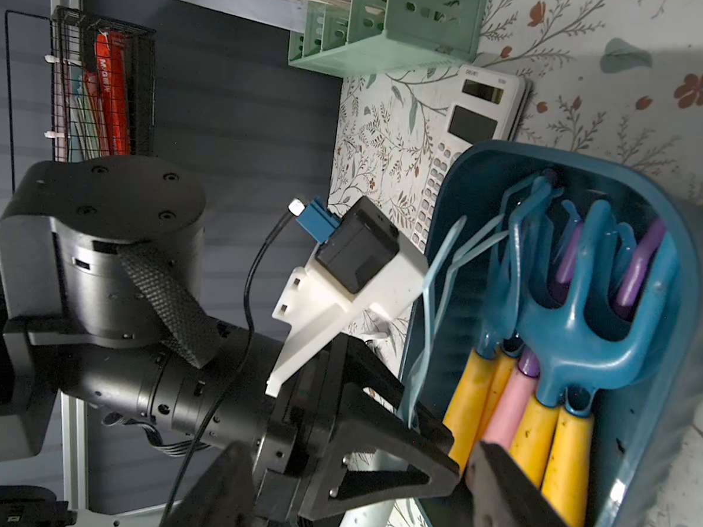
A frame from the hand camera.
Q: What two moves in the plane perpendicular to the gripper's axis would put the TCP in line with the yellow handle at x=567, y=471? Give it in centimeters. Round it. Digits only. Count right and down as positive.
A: 11, 12
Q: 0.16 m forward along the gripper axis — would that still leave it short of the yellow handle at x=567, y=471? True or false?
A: False
